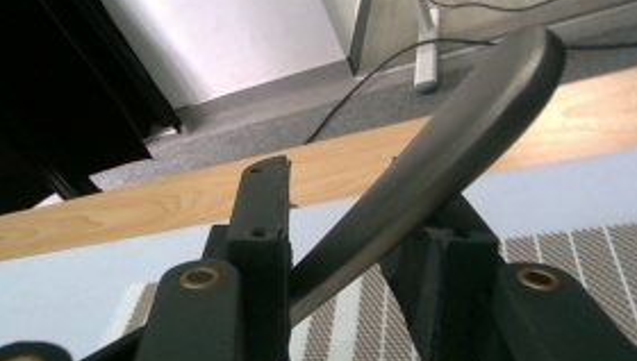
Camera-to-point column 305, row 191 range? 1.1 feet
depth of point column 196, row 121 6.6 feet
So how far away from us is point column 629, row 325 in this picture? 0.6 feet
